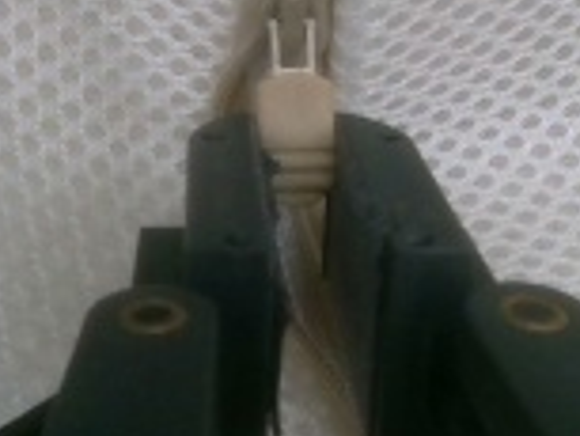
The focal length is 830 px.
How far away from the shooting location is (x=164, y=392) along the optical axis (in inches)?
2.45

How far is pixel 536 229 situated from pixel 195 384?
0.075 meters

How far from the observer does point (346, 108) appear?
0.121 meters

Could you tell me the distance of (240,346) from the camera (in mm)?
78

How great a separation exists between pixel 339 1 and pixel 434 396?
0.191ft

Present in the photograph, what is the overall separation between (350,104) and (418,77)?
0.039 ft

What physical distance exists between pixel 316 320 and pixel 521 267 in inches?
1.33

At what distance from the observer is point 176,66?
0.373ft

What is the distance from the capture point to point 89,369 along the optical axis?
6.4 centimetres

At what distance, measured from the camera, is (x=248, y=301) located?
0.077 metres

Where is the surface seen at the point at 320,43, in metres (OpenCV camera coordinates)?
(0.004, -0.024, 0.113)

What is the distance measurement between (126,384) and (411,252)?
2.9 cm

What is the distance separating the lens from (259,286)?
77 millimetres

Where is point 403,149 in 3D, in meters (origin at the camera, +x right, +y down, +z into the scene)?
(0.013, -0.008, 0.094)

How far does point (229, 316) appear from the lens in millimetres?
77

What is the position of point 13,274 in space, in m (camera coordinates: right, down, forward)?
(-0.037, 0.008, 0.108)

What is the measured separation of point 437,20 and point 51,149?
60 millimetres

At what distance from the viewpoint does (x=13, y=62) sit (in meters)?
0.105
